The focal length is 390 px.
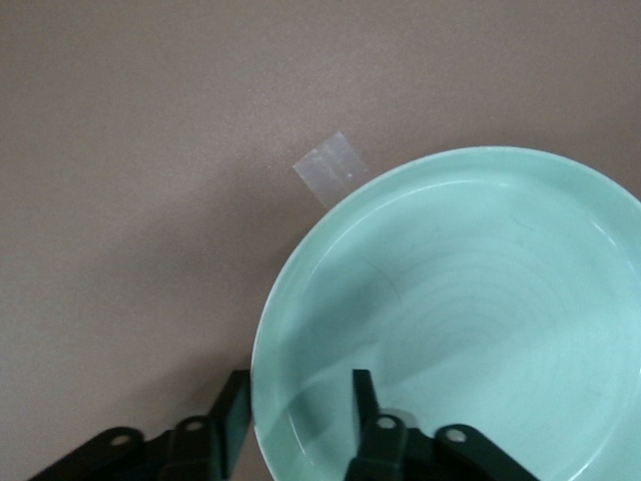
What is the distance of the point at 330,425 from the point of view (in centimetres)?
15.0

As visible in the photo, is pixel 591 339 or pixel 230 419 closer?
pixel 230 419

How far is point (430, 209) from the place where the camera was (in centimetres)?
14.1

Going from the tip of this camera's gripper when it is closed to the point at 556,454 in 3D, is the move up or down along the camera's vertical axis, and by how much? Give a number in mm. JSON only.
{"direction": "down", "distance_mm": 22}

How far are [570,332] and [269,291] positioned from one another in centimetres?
12.0

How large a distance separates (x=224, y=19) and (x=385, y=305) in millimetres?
121

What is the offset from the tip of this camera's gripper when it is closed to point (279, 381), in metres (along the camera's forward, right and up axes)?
(-0.019, -0.006, 0.011)

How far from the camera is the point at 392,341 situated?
14.9 centimetres

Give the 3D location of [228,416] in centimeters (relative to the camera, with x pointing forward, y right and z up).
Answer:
(12.9, -3.2, -5.7)

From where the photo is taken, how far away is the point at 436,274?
0.478 ft

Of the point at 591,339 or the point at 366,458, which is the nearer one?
the point at 366,458

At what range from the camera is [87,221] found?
0.486 ft

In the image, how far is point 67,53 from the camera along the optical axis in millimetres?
140

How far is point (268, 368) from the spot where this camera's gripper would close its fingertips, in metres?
0.029

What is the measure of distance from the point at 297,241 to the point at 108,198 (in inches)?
2.91

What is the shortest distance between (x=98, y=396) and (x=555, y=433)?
0.609ft

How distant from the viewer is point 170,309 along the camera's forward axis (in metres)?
0.154

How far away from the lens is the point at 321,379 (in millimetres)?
148

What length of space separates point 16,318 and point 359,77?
0.163 m

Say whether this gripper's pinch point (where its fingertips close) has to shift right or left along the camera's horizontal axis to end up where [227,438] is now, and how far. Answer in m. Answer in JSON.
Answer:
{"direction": "left", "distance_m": 0.022}

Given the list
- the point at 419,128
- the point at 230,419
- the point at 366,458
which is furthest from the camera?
the point at 419,128

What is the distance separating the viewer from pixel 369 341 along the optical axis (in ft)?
0.485

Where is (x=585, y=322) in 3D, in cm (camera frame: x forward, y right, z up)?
(15.1, 10.3, -3.0)

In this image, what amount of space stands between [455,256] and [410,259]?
0.056 feet

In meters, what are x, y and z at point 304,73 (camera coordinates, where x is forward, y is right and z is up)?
(0.145, -0.007, 0.064)

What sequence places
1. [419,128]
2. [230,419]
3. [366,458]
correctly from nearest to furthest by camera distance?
[366,458] < [230,419] < [419,128]

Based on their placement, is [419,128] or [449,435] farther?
[419,128]
